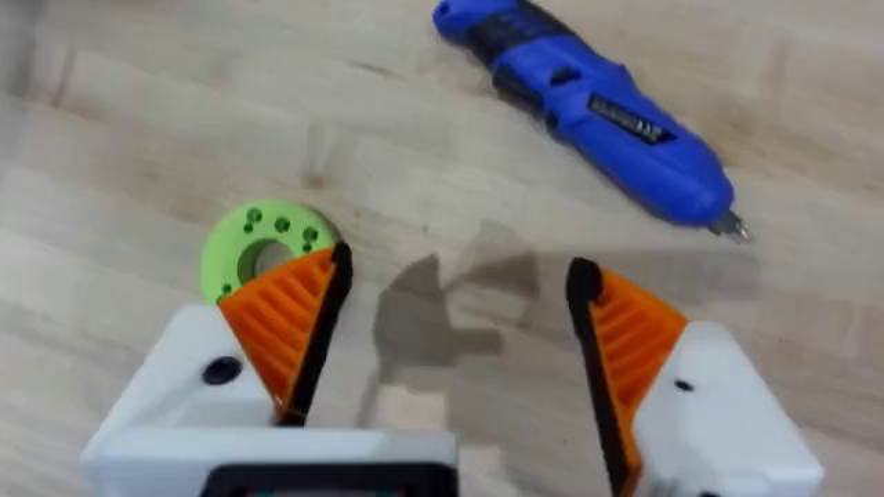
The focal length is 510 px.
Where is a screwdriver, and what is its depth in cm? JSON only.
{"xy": [575, 89], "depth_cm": 27.8}
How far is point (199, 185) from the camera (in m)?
0.34
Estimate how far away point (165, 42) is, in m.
0.35
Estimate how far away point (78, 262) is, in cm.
34.3
